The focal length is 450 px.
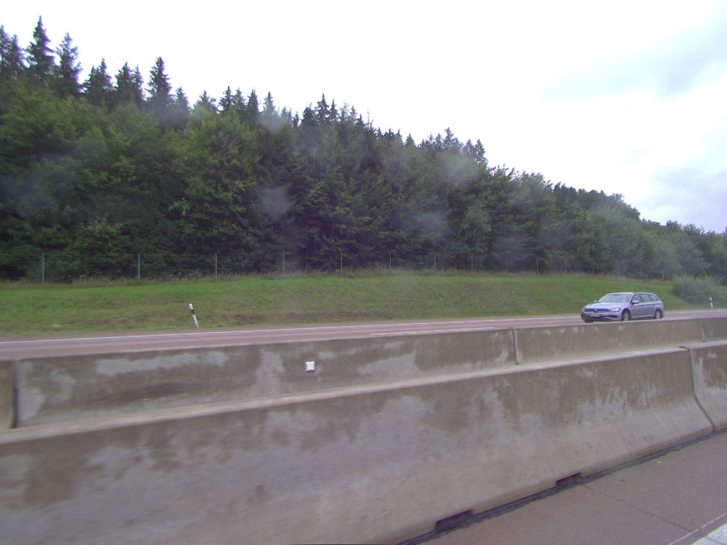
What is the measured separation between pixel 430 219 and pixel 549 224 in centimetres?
1550

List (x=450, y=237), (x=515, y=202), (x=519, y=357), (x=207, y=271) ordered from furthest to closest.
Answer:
(x=515, y=202), (x=450, y=237), (x=207, y=271), (x=519, y=357)

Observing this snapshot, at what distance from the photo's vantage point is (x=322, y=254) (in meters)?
38.0

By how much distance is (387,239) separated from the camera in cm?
4130

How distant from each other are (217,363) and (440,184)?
4549cm

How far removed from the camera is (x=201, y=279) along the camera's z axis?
2990 centimetres

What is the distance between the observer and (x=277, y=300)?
1072 inches

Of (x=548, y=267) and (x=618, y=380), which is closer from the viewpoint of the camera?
(x=618, y=380)

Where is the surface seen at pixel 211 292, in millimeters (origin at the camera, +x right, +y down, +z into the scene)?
(-9037, 1137, 26047)

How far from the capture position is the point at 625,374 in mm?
4229

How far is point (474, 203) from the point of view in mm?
48737

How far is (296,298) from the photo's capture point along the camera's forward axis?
28072 mm

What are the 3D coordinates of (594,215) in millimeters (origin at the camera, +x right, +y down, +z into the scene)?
(32289, -7588, 64463)

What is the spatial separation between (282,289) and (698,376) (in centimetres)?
2523

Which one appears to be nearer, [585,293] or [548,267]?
[585,293]

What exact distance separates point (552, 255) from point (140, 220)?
143 feet

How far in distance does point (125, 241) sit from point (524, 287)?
33.7m

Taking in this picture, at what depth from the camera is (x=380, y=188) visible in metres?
40.9

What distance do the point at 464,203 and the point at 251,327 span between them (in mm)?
34588

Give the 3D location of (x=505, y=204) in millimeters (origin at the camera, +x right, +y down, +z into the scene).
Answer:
(14884, -6880, 47762)

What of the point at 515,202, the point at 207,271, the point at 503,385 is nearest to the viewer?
the point at 503,385

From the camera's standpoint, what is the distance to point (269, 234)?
115 feet

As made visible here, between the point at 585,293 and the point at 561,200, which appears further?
the point at 561,200
